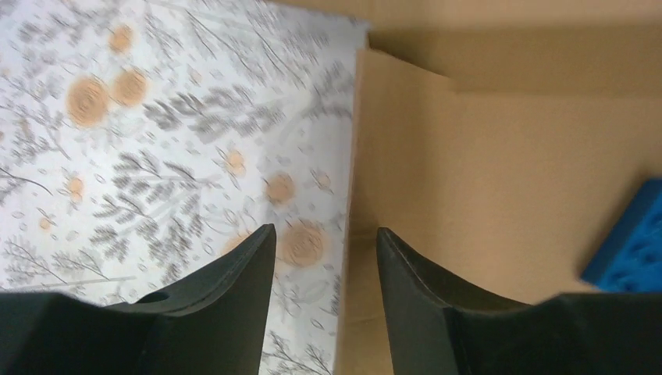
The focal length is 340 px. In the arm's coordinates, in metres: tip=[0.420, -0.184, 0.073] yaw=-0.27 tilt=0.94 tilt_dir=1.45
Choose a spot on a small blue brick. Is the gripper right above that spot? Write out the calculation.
Small blue brick: at (624, 269)
Spot straight below the gripper: (348, 226)
Error right in the picture ≈ 0.140 m
Error up in the picture ≈ -0.018 m
Picture right, in the arm's axes = (cos(yaw), sin(yaw)) = (cos(-0.27), sin(-0.27)) = (0.964, -0.267)
Picture up, in the arm's axes = (-sin(yaw), cos(yaw)) = (0.267, 0.964)
Move = error right · picture right + error up · picture up = 0.140 · (0.964, -0.267) + (-0.018) · (0.267, 0.964) = (0.130, -0.055) m
Target = tip + move = (0.420, -0.184) + (0.130, -0.055) = (0.550, -0.239) m
Length of the move = √(0.130² + (-0.055)²) = 0.141 m
Lined up (within 0.02 m)? 0.141 ≥ 0.02, so no
